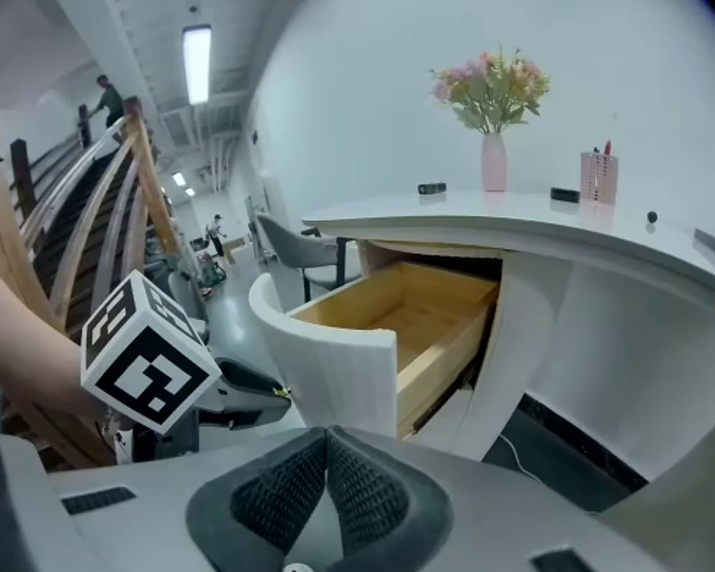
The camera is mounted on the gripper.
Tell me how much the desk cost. Can't tell from the photo.
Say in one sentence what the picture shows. A gripper is in front of a white desk with an open wooden drawer, with a vase of flowers on top and a cube with black-and-white markers to the left.
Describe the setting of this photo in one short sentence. It is an indoor room with white walls and ceiling lights.
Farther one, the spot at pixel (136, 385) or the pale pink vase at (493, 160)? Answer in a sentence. That would be the pale pink vase at (493, 160).
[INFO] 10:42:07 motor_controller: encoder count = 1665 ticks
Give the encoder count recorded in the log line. 1665 ticks
